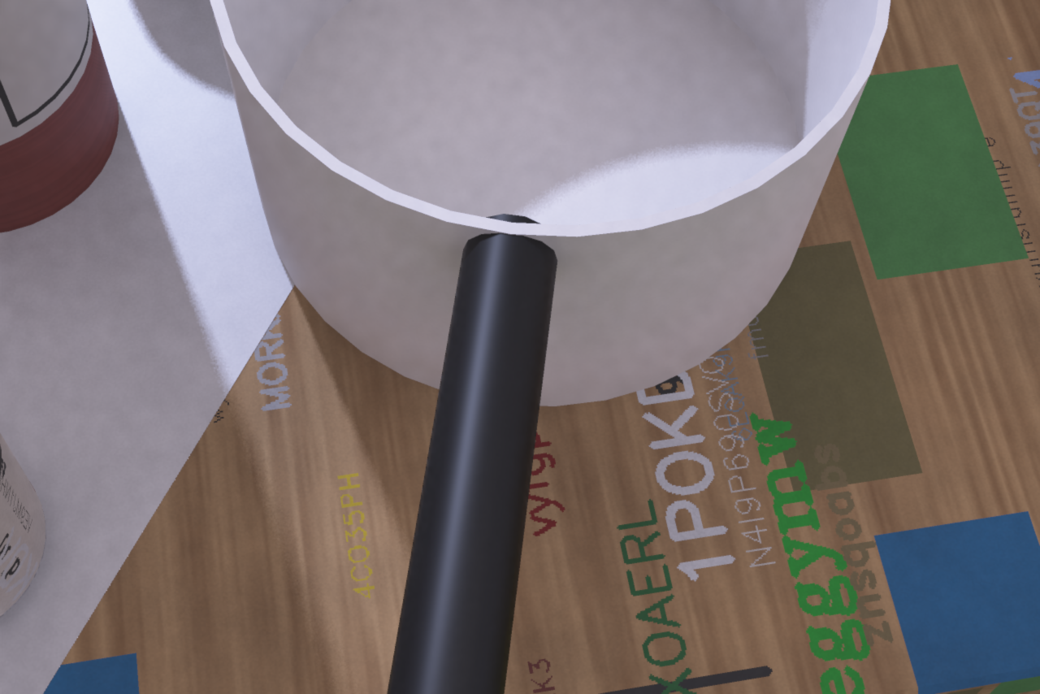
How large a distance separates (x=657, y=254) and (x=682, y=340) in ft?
0.191

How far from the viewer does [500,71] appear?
0.501 m

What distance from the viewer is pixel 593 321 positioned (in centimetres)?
40.9

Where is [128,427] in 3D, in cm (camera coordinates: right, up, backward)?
(-10.7, -2.2, -44.7)

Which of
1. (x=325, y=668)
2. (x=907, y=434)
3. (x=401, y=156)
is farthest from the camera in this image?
(x=401, y=156)

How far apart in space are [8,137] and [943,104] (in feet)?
0.907

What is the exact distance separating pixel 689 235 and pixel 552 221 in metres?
0.101

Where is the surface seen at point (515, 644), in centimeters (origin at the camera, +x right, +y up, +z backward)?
(-0.1, -7.7, -42.3)

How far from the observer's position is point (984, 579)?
0.435 metres

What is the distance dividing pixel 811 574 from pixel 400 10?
0.704 feet

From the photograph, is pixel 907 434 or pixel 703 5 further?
pixel 703 5

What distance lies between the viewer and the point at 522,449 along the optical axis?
0.338m

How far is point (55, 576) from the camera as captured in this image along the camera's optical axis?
1.401 ft

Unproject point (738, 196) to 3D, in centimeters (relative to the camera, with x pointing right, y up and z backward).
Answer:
(5.0, 3.4, -37.5)

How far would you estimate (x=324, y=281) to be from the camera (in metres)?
0.438

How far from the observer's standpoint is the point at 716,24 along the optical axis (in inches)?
20.14

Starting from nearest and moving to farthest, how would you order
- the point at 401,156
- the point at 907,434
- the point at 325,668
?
the point at 325,668 → the point at 907,434 → the point at 401,156

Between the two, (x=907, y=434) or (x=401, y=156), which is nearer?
(x=907, y=434)

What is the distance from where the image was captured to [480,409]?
1.110 feet

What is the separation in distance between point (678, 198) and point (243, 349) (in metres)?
0.133

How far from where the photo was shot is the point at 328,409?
0.452 meters

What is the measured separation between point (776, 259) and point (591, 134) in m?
0.082
